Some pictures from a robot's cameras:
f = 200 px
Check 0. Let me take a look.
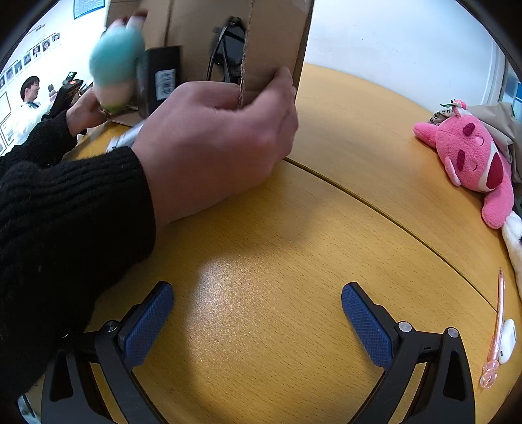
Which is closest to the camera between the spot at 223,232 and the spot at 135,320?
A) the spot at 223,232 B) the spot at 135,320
B
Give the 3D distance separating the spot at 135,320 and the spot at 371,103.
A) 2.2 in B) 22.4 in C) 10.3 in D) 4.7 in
B
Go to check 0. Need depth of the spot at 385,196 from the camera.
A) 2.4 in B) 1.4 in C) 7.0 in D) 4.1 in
C
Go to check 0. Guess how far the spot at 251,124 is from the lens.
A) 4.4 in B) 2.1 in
A
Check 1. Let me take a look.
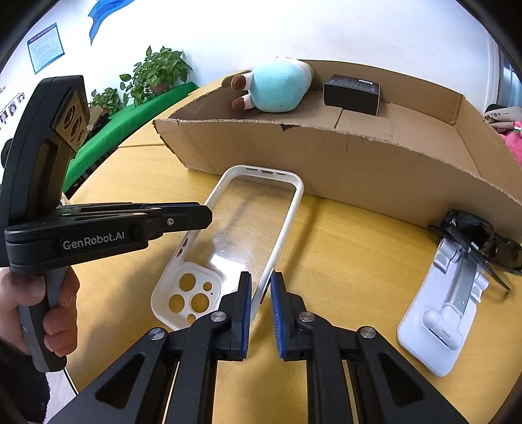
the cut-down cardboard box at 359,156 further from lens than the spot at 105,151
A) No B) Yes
A
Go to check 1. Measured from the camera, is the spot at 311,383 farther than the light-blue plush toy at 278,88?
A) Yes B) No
B
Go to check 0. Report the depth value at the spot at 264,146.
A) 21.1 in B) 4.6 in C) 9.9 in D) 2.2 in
B
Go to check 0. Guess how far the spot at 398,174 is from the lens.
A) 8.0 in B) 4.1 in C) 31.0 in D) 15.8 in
A
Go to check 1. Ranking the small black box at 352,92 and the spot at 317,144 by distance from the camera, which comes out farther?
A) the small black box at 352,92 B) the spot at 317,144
A
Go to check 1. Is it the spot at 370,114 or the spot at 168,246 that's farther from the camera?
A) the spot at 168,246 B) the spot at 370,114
B
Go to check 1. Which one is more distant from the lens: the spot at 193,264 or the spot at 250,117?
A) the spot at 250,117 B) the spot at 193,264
A
